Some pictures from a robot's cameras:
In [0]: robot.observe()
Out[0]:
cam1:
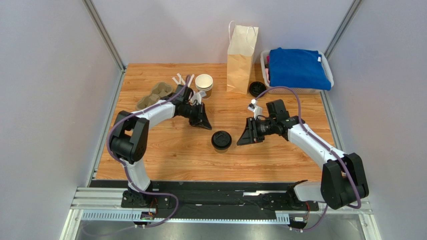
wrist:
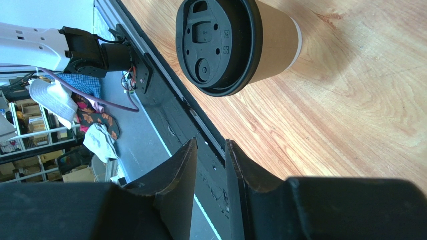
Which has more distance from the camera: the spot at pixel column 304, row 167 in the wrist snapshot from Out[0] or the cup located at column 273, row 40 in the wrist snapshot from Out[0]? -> The spot at pixel column 304, row 167 in the wrist snapshot from Out[0].
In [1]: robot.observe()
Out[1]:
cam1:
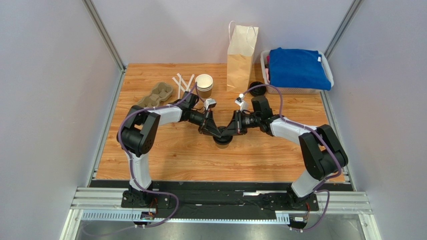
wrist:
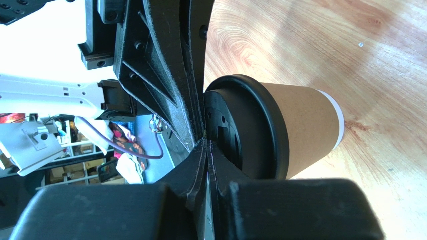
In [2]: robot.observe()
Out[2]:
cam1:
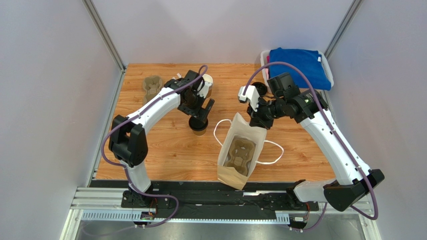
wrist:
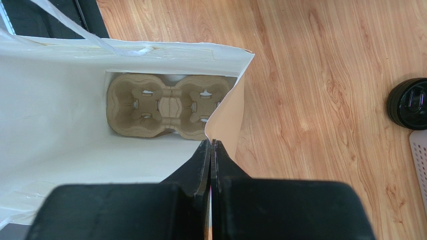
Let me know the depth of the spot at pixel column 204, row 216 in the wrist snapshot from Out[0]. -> About 41.1 centimeters.
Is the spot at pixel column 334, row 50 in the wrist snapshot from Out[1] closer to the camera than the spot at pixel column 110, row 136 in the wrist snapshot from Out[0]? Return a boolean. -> True
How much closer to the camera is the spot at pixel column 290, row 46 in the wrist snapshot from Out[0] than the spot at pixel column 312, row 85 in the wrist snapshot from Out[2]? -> 20.2 centimeters.
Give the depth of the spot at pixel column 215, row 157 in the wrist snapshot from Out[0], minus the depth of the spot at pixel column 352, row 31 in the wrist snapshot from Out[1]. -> 19.7 centimeters.
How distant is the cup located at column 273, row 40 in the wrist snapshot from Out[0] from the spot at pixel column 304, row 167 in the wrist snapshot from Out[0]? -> About 14.5 centimeters.
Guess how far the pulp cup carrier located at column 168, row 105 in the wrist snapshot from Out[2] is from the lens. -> About 36.7 centimeters.
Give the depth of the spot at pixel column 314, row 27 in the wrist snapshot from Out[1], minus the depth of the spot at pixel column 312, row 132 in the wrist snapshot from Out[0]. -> -4.0 centimeters.
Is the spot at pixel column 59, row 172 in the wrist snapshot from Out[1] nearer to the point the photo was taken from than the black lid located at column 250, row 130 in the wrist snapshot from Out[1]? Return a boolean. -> False
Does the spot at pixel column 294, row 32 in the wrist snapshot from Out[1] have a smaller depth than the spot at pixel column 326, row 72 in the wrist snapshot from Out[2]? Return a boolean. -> True
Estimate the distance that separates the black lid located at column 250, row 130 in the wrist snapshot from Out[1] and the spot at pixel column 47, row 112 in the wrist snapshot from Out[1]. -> About 41.8 centimeters.
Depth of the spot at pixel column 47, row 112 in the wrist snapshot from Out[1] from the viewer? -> About 38.8 centimeters.
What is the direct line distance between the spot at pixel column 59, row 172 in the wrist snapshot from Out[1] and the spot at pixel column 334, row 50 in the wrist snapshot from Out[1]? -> About 511.4 centimeters.
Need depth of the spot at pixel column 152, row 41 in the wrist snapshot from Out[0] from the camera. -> About 44.3 centimeters.
